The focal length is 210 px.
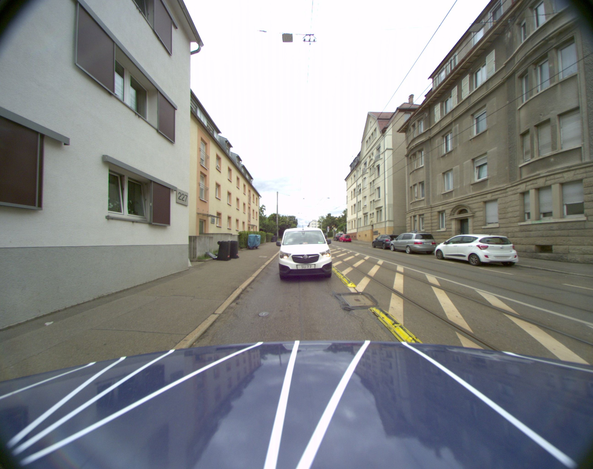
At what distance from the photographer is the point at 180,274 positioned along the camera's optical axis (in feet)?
25.2

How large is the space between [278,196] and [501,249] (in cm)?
4103

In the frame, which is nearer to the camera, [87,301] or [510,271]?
[87,301]

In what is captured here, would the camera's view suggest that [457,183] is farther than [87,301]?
Yes

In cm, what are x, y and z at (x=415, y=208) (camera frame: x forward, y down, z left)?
(2101, -284, -1187)

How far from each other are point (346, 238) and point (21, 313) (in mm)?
37933

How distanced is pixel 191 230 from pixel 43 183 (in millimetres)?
11201

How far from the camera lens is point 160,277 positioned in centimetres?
645

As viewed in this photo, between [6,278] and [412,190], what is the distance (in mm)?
25339

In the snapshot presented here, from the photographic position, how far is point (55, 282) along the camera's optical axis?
12.1 ft

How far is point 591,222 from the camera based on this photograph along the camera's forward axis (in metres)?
8.68

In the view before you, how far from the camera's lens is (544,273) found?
7.94 m

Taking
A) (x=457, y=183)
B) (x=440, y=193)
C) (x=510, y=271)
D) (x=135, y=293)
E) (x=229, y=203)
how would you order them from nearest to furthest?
1. (x=135, y=293)
2. (x=510, y=271)
3. (x=457, y=183)
4. (x=440, y=193)
5. (x=229, y=203)

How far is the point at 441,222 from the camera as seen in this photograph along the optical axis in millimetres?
18521

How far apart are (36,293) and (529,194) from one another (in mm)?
18144

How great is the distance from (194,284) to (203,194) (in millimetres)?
11803

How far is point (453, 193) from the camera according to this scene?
1657 centimetres

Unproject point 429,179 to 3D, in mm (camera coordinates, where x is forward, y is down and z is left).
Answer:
(19476, -5325, -12286)

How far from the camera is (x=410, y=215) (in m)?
22.6

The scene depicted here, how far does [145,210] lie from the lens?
20.4 ft

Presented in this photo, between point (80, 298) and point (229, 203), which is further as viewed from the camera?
point (229, 203)

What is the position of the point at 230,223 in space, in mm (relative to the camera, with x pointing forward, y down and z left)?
(22884, -1473, 7406)

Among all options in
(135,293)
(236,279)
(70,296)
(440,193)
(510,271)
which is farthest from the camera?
(440,193)
